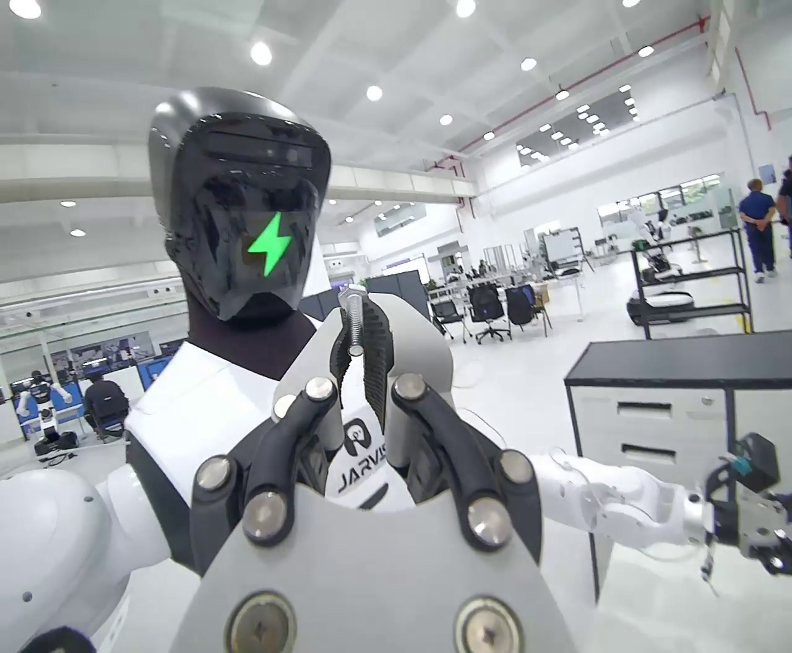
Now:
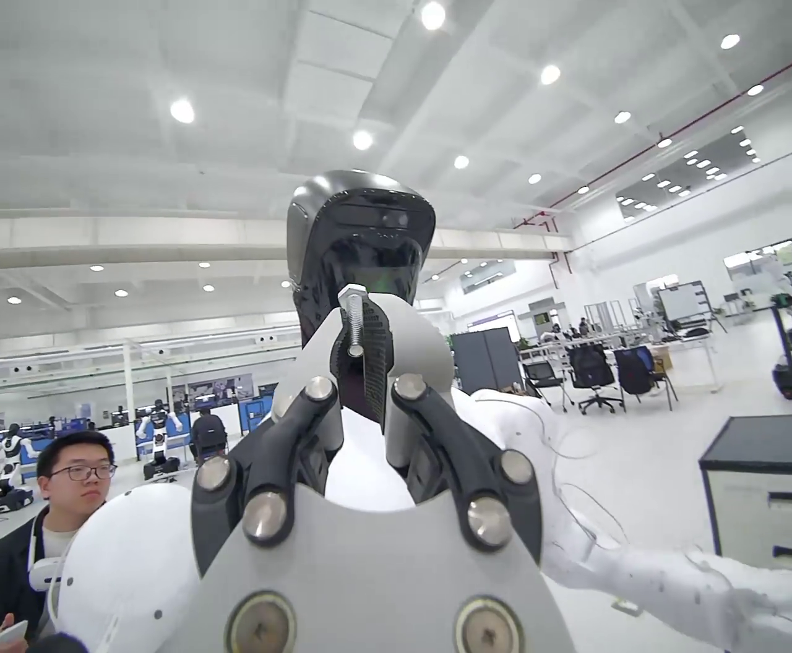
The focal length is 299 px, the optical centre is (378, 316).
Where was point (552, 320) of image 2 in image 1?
[456, 262]
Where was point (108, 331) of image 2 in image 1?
out of view
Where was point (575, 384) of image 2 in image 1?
[473, 319]
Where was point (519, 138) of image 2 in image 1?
[431, 72]
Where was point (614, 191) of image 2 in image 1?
[515, 139]
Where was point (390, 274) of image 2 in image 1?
[285, 218]
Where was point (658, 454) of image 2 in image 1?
[537, 372]
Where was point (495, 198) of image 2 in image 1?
[407, 136]
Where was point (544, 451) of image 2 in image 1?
hidden
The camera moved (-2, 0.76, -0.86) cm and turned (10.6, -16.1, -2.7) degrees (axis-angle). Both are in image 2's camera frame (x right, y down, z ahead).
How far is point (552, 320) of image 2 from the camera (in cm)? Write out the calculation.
Match in image 1: (456, 262)
Lens distortion: small
With the camera's turn undone = (456, 262) rotated by (-10.6, 16.1, 2.7) degrees = (555, 321)
Parallax in x = 555 − 552 = 3 px, too small to triangulate
Estimated depth ≈ 610.6 cm
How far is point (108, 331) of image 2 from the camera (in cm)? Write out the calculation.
Match in image 1: out of view, so can't triangulate
Estimated depth ≈ 564.6 cm
